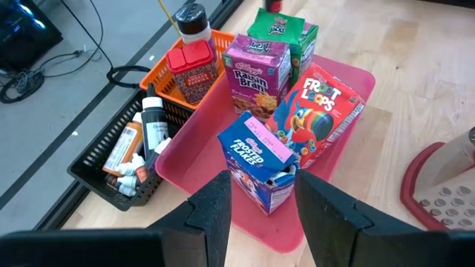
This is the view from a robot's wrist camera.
Should the gripper translate right or left in the image frame to increase separation from the black basket seen at [84, 169]? Answer: Right
For alignment with the gripper, which side of the frame should the orange basket seen at [179, 108] be shifted toward? Answer: Right
Keeping the blue carton seen at [261, 160] where it is, which way must the orange basket seen at [179, 108] be moved to reach it, right or left? Answer: Right
